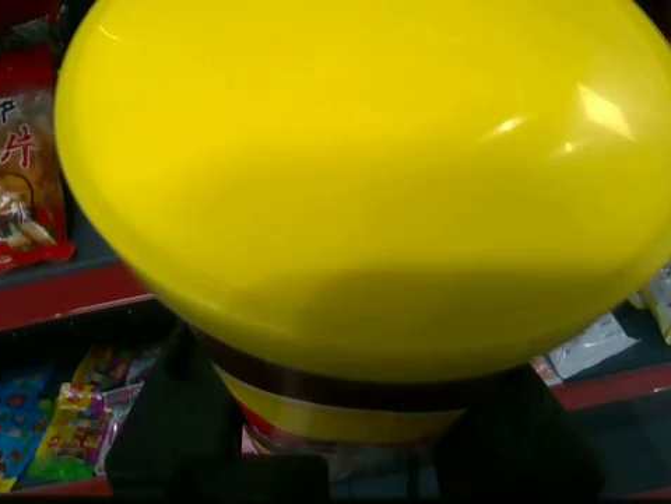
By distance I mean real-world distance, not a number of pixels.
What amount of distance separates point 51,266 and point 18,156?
127mm

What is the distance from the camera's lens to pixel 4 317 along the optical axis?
40.2 centimetres

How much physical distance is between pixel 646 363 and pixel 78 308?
0.787 m

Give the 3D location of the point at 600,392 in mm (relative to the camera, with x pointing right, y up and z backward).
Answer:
(397, -213, -719)

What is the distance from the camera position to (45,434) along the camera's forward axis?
70.1 centimetres

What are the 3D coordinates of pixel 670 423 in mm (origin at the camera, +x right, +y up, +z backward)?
(710, -367, -1031)

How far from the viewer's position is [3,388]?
0.775m

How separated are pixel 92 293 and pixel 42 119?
215 millimetres

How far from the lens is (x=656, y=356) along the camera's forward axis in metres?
0.736

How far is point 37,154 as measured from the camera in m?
0.443

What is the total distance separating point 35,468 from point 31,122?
545mm

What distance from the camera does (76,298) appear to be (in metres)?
0.400

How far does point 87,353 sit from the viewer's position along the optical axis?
822 mm

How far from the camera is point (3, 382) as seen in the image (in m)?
0.783

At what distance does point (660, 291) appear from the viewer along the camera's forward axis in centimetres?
78.8

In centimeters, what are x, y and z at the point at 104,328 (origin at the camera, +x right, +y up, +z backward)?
(-44.7, -14.7, -83.4)

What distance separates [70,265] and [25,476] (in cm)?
49.0
